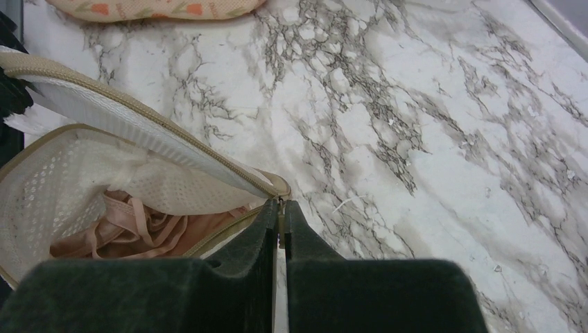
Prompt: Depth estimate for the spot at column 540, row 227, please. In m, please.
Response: 0.304 meters or so.

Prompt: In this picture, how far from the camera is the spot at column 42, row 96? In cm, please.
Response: About 11.8 centimeters.

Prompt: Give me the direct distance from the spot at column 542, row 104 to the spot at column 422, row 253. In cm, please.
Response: Best guess: 26.1 centimeters.

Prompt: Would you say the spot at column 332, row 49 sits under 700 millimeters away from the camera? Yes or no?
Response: yes

